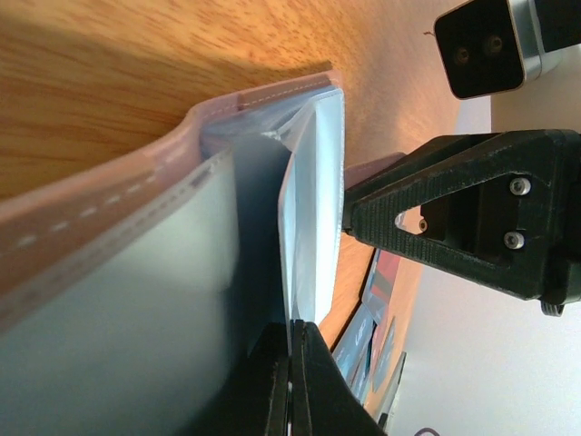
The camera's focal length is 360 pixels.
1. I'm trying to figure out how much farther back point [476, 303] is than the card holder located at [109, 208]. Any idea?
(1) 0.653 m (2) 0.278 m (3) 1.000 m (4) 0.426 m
1
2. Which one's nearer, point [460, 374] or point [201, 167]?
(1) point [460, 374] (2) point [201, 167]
2
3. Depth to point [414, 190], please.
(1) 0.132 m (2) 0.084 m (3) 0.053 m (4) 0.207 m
1
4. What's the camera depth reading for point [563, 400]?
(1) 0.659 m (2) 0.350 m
1
